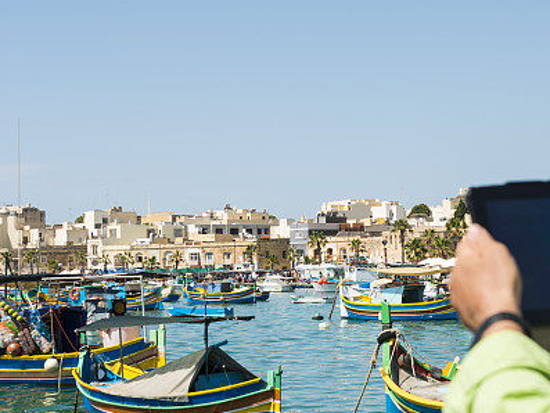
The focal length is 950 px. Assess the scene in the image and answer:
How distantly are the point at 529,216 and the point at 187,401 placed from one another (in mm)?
21267

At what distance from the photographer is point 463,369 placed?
58.3 inches

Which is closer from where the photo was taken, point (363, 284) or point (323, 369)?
point (323, 369)

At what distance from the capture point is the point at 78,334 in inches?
1411

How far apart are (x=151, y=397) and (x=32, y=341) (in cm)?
1278

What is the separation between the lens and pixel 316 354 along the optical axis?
137 ft

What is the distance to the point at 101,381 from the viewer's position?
27571 mm

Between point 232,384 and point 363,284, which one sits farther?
point 363,284

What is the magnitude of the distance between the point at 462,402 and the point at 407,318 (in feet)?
191

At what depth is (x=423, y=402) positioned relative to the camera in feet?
64.2

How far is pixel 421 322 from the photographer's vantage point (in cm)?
5858

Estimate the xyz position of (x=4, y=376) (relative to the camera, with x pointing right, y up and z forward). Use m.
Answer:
(-9.22, -5.83, 33.59)

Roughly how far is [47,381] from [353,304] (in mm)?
32835

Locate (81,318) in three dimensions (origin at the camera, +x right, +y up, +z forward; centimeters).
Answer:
(-711, -413, 3591)

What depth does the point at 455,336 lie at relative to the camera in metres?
48.9

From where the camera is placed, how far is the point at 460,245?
181 centimetres

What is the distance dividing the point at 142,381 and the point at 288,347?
71.0ft

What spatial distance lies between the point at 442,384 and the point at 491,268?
21086 millimetres

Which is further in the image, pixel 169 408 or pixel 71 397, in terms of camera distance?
pixel 71 397

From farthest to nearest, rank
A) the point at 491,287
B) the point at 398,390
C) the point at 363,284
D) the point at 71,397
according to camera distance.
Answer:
the point at 363,284 > the point at 71,397 > the point at 398,390 > the point at 491,287

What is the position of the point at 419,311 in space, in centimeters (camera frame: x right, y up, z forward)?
(890, -647, 5827)

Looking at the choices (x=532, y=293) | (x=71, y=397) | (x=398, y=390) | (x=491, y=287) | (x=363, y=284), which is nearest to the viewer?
(x=491, y=287)

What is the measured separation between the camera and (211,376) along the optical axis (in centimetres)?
2340
